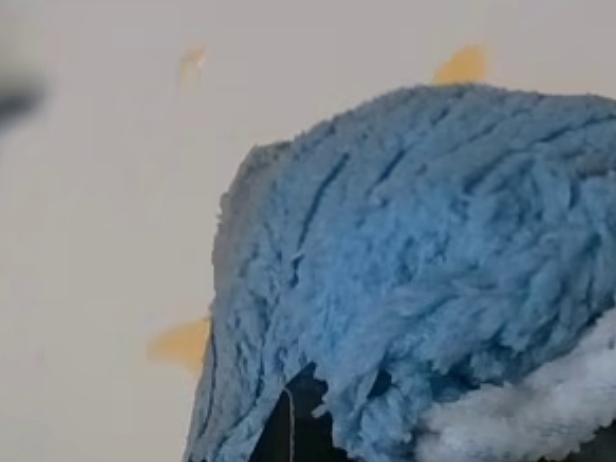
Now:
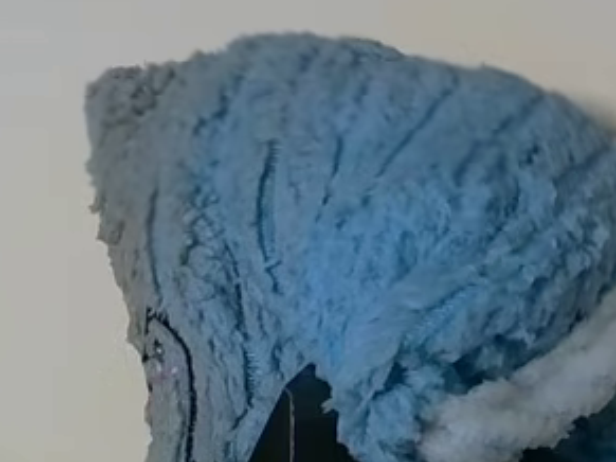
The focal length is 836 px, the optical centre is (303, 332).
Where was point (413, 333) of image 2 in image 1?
moved
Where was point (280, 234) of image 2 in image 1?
moved
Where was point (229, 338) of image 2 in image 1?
moved
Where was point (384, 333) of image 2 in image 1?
moved
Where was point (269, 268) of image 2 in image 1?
moved
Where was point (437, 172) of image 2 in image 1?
moved
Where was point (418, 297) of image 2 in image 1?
moved
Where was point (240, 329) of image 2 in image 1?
moved
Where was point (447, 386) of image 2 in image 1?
moved
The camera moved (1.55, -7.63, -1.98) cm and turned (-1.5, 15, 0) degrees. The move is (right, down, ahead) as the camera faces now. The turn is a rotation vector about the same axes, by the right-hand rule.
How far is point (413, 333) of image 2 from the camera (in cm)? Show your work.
In image 1: it moved, so can't triangulate
Depth ≈ 9.8 cm
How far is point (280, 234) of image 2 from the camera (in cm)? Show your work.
In image 1: it moved, so can't triangulate
Depth ≈ 11.6 cm
